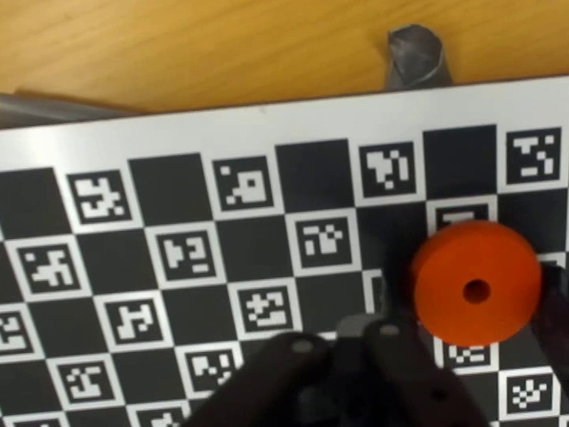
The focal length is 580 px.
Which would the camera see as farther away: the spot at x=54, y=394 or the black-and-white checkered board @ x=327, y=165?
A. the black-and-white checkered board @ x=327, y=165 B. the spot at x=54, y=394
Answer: B.
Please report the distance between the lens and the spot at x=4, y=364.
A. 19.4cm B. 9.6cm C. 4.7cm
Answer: A.
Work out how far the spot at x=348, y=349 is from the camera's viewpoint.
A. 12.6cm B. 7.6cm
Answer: A.
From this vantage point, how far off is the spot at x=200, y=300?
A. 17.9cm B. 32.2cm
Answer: A.
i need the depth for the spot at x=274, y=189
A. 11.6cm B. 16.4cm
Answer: B.
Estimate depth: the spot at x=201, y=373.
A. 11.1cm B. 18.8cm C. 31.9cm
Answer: B.
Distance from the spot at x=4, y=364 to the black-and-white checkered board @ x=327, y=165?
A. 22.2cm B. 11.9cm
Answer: B.
